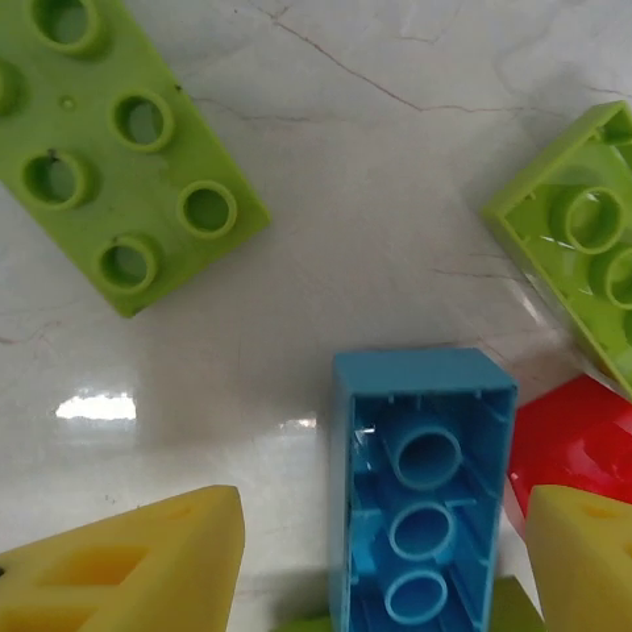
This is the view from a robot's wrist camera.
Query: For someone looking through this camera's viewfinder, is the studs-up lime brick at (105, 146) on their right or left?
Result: left
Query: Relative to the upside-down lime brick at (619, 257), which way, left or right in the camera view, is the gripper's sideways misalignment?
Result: left
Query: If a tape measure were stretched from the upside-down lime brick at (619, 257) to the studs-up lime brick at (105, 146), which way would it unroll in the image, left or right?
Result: left
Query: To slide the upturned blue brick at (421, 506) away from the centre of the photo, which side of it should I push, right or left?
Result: left
